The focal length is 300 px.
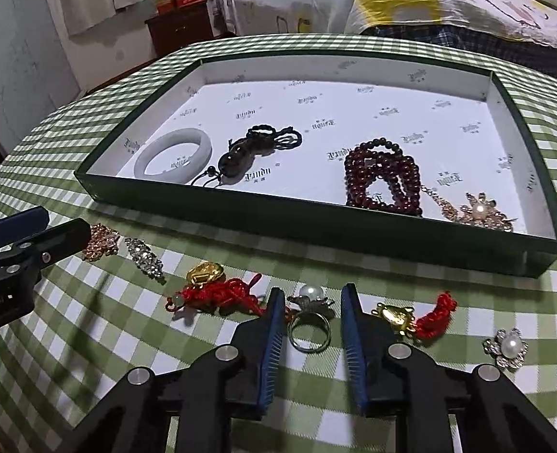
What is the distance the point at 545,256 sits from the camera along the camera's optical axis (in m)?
0.10

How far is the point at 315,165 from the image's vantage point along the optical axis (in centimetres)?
19.5

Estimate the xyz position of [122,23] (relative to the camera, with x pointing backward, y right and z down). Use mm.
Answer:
(-1715, -1324, -1597)

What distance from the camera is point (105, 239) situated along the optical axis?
0.19m

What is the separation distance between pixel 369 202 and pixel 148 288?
136 mm

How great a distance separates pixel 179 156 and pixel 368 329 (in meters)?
0.20

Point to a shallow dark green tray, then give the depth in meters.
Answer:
(309, 237), 0.152 meters

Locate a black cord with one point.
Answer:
[268,139]

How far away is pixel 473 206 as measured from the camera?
13.5cm

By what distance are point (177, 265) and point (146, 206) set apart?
5.4 centimetres

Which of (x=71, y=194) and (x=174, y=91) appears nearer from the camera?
(x=71, y=194)

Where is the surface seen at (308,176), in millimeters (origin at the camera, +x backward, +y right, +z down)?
(-189, 19, -33)

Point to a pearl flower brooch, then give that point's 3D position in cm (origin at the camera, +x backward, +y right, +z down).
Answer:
(507, 347), at (-9.4, 10.0, 5.5)

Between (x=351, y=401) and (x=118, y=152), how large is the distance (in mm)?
260

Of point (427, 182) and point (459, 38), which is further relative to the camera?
point (459, 38)

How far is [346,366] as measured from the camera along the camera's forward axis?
0.11 metres

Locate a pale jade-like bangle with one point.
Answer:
[175,155]

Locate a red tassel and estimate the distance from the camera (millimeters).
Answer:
[434,322], 106 millimeters

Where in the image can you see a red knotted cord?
(218, 286)

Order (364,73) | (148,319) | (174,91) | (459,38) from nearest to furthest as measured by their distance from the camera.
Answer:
(148,319) → (364,73) → (174,91) → (459,38)

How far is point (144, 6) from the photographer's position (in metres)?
1.68

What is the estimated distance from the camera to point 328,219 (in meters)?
0.13

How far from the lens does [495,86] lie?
192 millimetres
